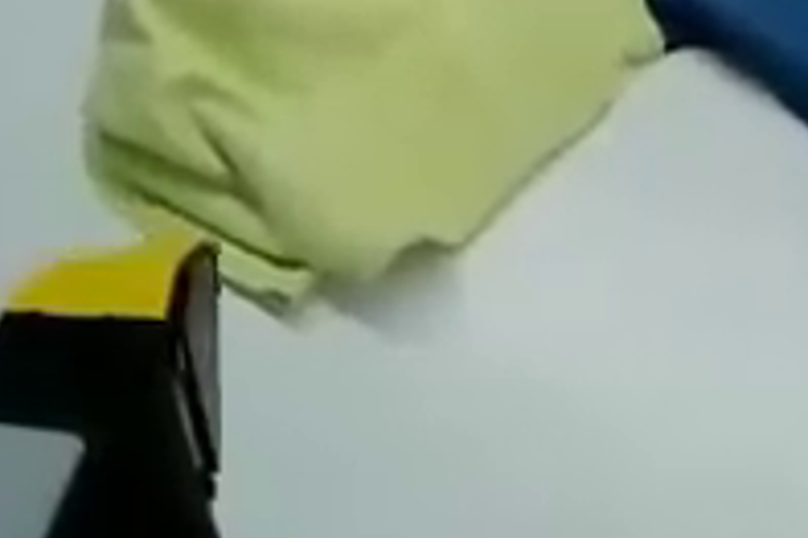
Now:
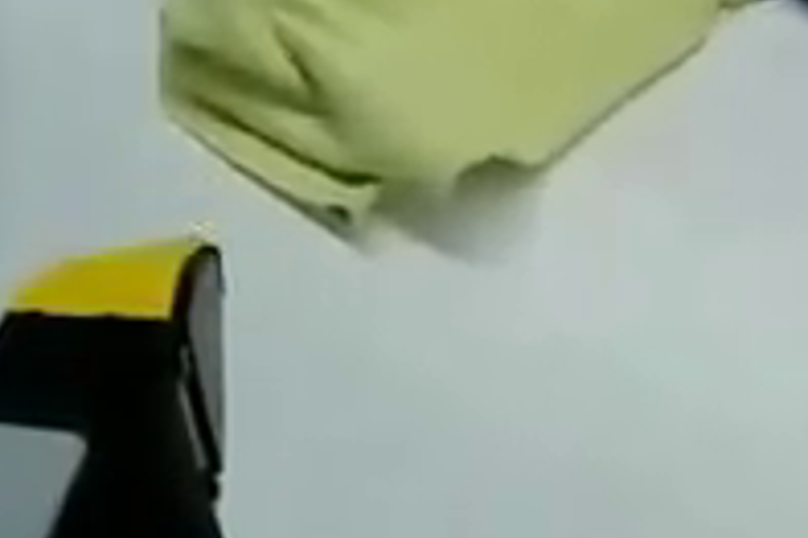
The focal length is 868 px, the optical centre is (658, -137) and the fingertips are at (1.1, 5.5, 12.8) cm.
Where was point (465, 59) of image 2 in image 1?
[379, 137]
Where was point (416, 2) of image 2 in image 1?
[328, 77]
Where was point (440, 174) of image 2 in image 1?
[369, 260]
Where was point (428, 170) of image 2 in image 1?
[356, 257]
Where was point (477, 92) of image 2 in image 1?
[394, 172]
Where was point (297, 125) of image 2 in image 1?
[227, 209]
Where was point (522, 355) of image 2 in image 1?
[463, 430]
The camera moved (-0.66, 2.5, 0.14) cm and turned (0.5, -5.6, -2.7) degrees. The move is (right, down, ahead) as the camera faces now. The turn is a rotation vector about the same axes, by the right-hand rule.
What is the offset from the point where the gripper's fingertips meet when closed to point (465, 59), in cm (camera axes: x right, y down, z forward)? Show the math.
In image 1: (379, 137)
Lens distortion: too large to triangulate
Depth by eye: about 29.7 cm
Right of the camera: about -6.8 cm
Down from the camera: about 6.9 cm
Offset = (right, down, depth) - fingertips = (-6.8, 6.9, 29.7) - (1.1, 5.5, 12.8) = (-7.9, 1.4, 16.9) cm
Between the fingers? no
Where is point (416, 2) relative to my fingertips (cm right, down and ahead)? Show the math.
In image 1: (328, 77)
Lens distortion: too large to triangulate
Depth by eye: about 31.4 cm
Right of the camera: about -9.1 cm
Down from the camera: about 5.2 cm
Offset = (right, down, depth) - fingertips = (-9.1, 5.2, 31.4) - (1.1, 5.5, 12.8) = (-10.2, -0.3, 18.6) cm
Between the fingers? no
